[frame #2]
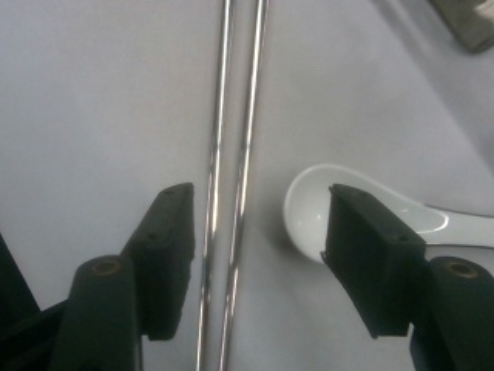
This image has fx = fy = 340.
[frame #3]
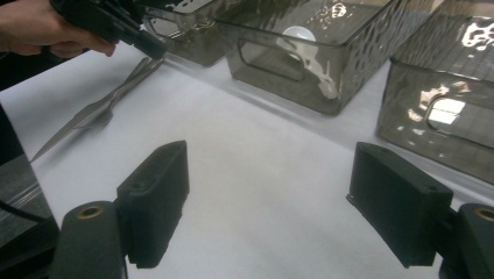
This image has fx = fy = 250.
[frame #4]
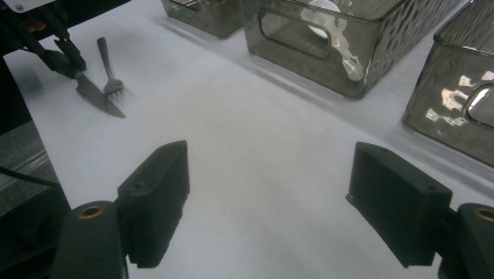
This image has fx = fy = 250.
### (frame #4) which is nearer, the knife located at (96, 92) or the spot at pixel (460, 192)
The spot at pixel (460, 192)

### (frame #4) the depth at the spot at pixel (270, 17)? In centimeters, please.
About 24.3 centimeters

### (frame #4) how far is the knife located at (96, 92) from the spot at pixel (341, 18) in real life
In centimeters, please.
About 28.4 centimeters

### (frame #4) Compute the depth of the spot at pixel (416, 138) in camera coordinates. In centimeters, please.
About 19.8 centimeters

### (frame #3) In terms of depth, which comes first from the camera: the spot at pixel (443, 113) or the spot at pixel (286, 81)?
The spot at pixel (443, 113)

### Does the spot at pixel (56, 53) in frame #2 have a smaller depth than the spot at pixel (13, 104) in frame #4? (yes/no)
Yes

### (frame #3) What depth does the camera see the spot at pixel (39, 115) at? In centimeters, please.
About 35.4 centimeters

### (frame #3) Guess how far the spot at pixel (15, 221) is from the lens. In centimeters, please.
About 108.0 centimeters

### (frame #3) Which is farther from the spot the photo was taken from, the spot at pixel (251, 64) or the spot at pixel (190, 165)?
The spot at pixel (251, 64)

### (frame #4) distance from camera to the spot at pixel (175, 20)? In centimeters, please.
About 39.7 centimeters

